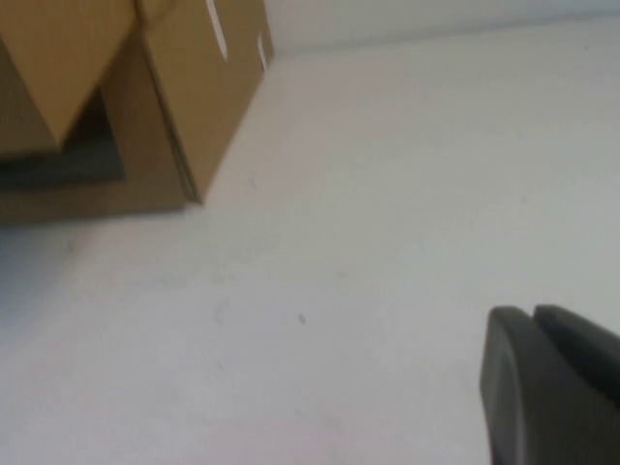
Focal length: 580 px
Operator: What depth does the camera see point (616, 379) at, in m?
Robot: The range from the camera to point (616, 379) is 0.087 m.
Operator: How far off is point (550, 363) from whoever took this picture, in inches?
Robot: In camera coordinates, point (550, 363) has a depth of 3.6 in.
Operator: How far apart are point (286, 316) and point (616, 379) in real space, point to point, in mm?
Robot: Going straight from point (286, 316) to point (616, 379) covers 269 mm.
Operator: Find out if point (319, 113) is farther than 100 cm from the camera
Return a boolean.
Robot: False
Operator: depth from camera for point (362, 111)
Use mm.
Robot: Point (362, 111) lies at roughly 578 mm from the camera.
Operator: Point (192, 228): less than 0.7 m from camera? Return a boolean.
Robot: True
